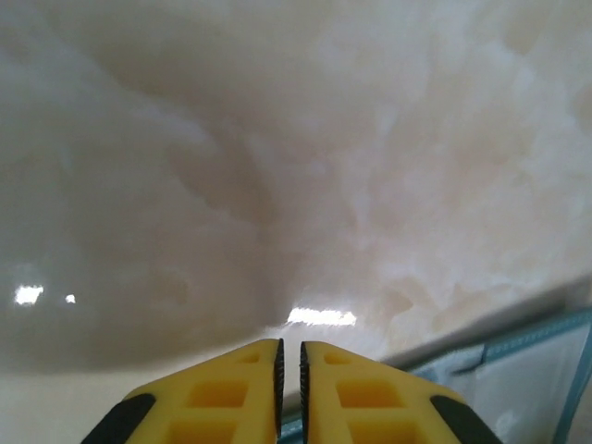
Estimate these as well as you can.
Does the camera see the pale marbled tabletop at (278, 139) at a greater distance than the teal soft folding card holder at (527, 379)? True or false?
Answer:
false
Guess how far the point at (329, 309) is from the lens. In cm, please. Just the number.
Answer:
10.6
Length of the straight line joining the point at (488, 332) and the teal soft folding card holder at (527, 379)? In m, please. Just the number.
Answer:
0.038
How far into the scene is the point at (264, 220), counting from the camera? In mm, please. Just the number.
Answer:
90
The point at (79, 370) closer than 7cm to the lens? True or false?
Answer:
false
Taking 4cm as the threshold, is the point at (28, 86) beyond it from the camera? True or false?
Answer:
true
